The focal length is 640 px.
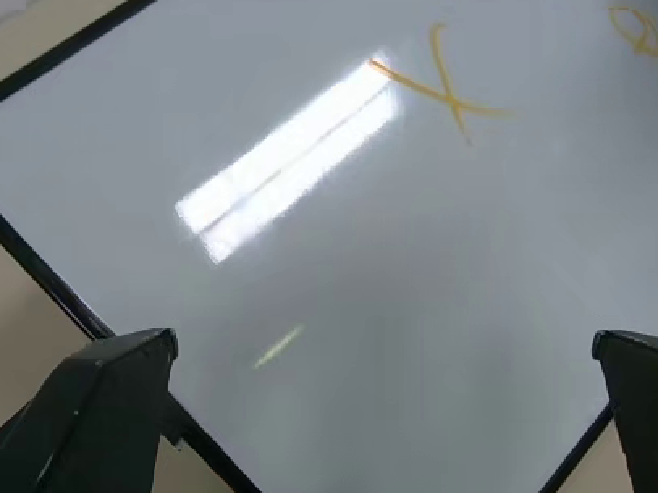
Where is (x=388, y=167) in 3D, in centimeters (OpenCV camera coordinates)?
(1.8, -2.3, 19.3)

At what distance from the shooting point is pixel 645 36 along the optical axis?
243mm

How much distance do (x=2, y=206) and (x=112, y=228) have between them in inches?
0.98

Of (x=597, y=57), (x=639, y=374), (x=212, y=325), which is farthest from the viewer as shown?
(x=597, y=57)

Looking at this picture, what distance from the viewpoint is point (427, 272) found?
0.189 m

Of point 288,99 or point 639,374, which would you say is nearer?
point 639,374

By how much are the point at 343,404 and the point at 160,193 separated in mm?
74

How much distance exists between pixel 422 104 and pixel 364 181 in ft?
0.111

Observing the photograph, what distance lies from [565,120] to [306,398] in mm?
132

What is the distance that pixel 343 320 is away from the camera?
17.6 centimetres

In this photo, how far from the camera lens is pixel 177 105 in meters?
0.172

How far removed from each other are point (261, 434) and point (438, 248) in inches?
3.01

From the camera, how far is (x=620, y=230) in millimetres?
220

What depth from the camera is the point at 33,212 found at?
0.153 metres

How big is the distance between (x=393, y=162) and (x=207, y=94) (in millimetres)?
57

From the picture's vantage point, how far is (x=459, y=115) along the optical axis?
0.674ft

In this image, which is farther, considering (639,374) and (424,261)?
(424,261)

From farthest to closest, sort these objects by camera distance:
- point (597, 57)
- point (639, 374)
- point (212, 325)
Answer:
point (597, 57)
point (212, 325)
point (639, 374)

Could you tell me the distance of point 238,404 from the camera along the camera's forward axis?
0.160 metres

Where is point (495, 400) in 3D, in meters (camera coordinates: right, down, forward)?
(0.050, 0.046, 0.187)

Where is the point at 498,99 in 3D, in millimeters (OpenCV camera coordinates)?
(56, -48, 212)

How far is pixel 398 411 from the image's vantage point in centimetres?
17.6

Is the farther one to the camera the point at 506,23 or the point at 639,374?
the point at 506,23
